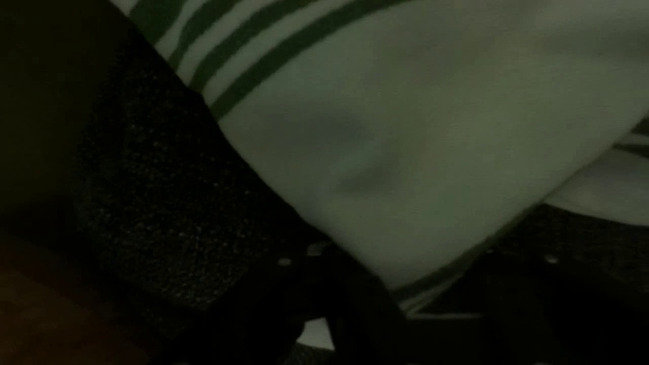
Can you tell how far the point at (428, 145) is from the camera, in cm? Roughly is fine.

12 cm

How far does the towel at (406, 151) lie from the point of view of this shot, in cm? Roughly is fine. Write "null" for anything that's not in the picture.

12 cm

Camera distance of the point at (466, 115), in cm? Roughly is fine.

12 cm

